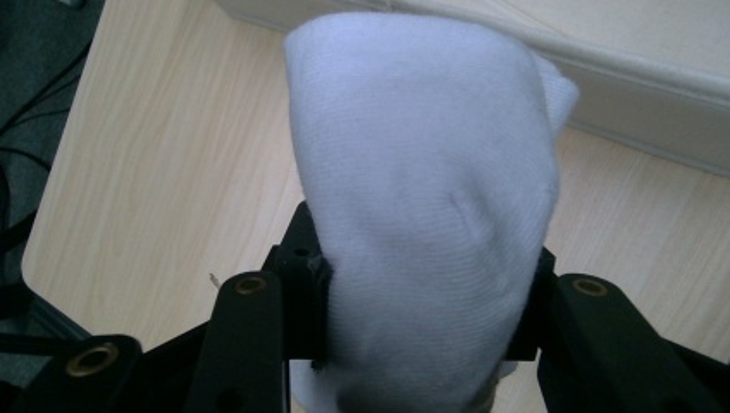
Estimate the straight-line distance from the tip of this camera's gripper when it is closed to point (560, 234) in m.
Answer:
0.173

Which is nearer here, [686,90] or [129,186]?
[686,90]

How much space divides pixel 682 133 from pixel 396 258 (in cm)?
18.8

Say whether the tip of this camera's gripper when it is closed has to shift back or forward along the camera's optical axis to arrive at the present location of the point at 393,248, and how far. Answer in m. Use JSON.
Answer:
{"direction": "back", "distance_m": 0.040}

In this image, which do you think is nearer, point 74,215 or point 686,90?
point 686,90

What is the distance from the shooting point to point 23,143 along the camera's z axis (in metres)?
1.318

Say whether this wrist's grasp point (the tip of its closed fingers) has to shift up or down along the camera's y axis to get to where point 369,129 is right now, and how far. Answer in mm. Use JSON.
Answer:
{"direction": "up", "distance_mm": 22}

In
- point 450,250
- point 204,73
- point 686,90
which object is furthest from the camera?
point 204,73

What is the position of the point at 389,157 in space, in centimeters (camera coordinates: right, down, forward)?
(0.5, -1.0, 7.5)

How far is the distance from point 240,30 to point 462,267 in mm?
312

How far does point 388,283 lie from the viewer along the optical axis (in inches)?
2.88

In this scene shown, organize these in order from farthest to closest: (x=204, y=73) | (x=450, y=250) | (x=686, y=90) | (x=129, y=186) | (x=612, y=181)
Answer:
(x=129, y=186), (x=204, y=73), (x=612, y=181), (x=686, y=90), (x=450, y=250)

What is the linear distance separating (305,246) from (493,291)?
0.132 ft

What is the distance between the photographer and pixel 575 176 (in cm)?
23.7

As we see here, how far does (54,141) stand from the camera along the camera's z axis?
1275 millimetres

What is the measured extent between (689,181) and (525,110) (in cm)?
21.4

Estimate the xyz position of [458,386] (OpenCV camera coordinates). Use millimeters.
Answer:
(19, 37, 75)

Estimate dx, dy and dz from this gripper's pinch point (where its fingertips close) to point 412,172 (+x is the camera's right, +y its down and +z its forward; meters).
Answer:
(-0.001, -0.013, -0.039)

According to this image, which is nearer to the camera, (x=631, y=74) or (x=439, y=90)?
(x=439, y=90)

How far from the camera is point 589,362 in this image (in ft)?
0.186

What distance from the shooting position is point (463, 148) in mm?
75

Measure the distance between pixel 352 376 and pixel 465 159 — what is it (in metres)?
0.051

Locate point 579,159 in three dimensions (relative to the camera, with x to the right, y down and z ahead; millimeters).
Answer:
(138, -30, 237)

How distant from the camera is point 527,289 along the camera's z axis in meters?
0.077

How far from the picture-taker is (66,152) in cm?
36.9

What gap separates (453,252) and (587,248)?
0.679ft

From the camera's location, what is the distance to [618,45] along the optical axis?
22.0 cm
